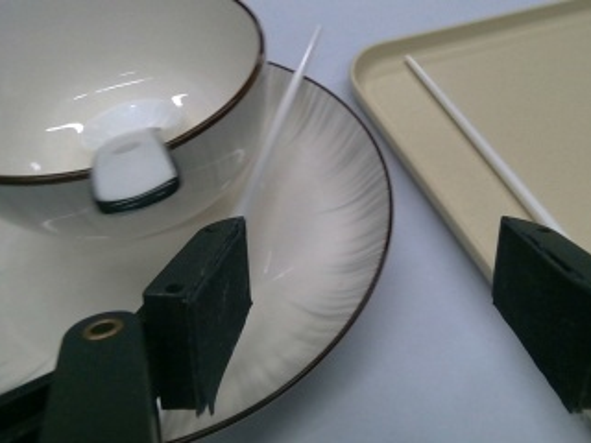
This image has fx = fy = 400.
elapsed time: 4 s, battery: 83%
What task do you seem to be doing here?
Handling tableware

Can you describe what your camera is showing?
Black gripper fingers are in front of a white dish with a dark rim, with a bowl and a white spoon-like utensil on the left, a beige tray on the right, and two thin white sticks.

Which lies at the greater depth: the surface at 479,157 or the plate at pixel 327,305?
the surface at 479,157

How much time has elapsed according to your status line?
The elapsed time is 4 seconds.

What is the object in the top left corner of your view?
A white bowl with a dark rim

